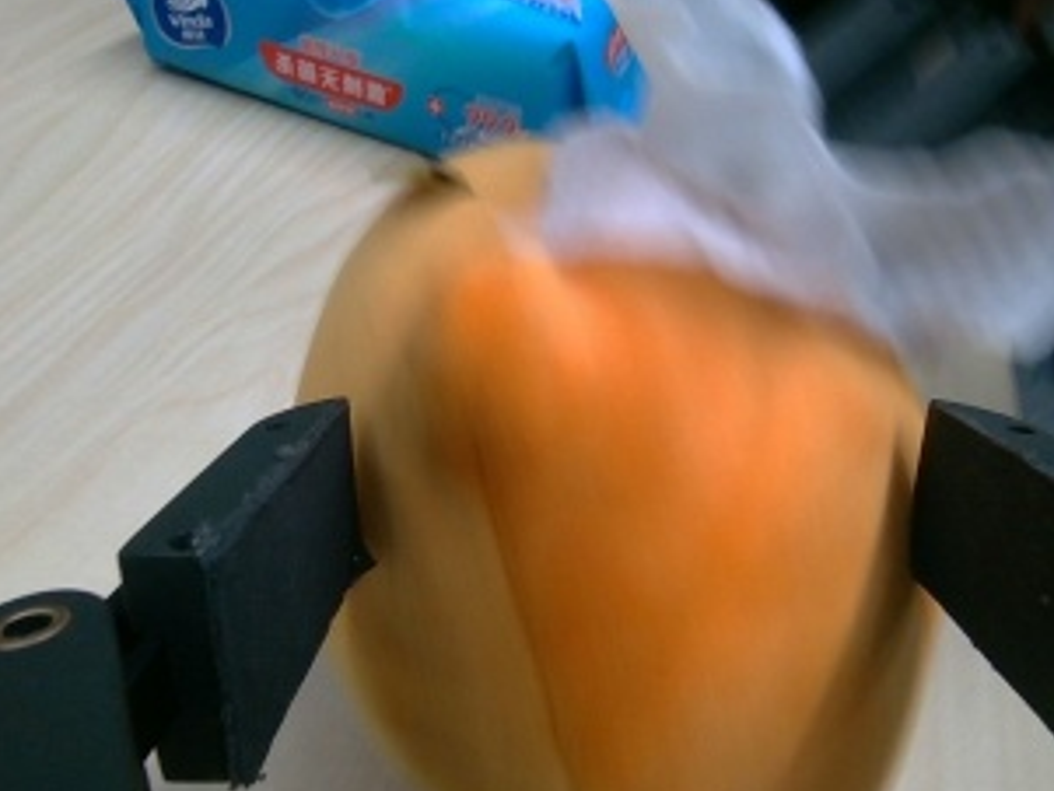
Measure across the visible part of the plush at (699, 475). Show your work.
Real size ≈ 6.9 cm
Endpoints: (358, 485), (911, 469)
Apparent size = √((911 - 358)² + (485 - 469)²) = 553 px
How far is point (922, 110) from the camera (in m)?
0.099
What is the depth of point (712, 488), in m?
0.078
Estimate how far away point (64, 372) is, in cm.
21.3
